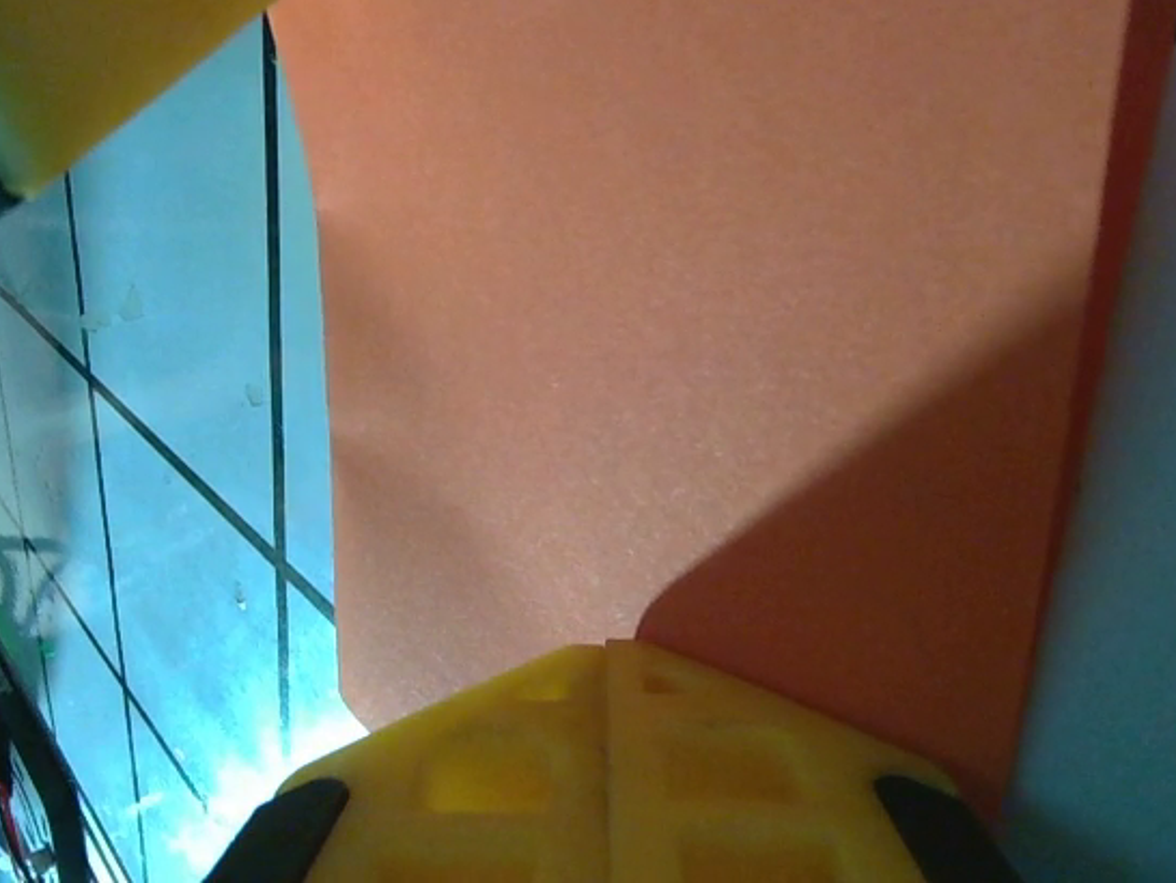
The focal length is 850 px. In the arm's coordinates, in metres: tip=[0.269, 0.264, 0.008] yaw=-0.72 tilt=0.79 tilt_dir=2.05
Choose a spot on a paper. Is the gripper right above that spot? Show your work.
Paper: at (718, 216)
Where the gripper would land: (618, 681)
Gap right in the image ≈ 0.014 m
Gap up in the image ≈ 0.051 m
Image right, in the arm's axes = (cos(yaw), sin(yaw)) = (cos(-0.72), sin(-0.72)) = (0.752, -0.659)
Image up, in the arm's axes = (-sin(yaw), cos(yaw)) = (0.659, 0.752)
Move = gap right * image right + gap up * image up = 0.014 * (0.752, -0.659) + 0.051 * (0.659, 0.752) = (0.044, 0.029) m
New position = tip + move = (0.269, 0.264) + (0.044, 0.029) = (0.313, 0.293) m
Length of the move = sqrt(0.044^2 + 0.029^2) = 0.053 m
Lined up (within 0.02 m)? 0.053 >= 0.02, so no
